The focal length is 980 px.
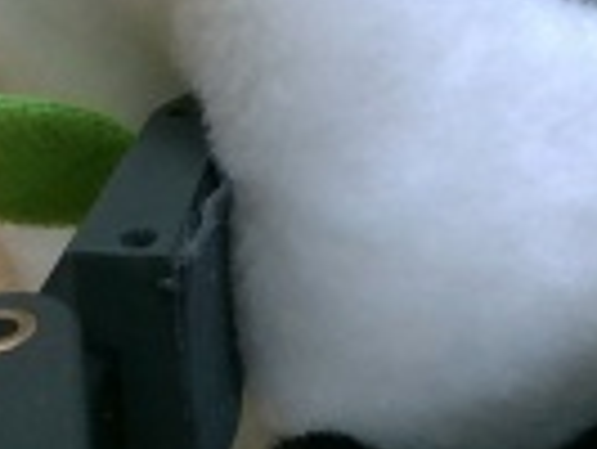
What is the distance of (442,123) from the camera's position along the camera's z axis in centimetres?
7.5

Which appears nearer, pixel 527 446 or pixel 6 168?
pixel 527 446

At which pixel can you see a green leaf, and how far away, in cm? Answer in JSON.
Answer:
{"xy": [2, 150], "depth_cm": 10.5}

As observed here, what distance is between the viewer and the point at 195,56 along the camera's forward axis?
83mm

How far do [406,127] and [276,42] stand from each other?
1.2cm

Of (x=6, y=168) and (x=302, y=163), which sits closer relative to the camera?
(x=302, y=163)

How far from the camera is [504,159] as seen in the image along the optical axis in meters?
0.075

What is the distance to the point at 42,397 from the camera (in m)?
0.064

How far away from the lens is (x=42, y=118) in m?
0.102

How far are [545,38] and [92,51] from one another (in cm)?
4.4

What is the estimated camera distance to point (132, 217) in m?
0.077

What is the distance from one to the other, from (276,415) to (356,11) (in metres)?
0.036

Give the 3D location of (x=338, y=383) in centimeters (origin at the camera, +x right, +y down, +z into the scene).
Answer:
(0.4, 1.3, 8.3)

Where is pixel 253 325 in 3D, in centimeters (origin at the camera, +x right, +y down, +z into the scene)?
(-0.4, 0.9, 8.7)

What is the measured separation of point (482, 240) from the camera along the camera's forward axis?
2.91 inches

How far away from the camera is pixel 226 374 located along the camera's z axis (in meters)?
0.086

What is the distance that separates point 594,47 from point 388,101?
19mm
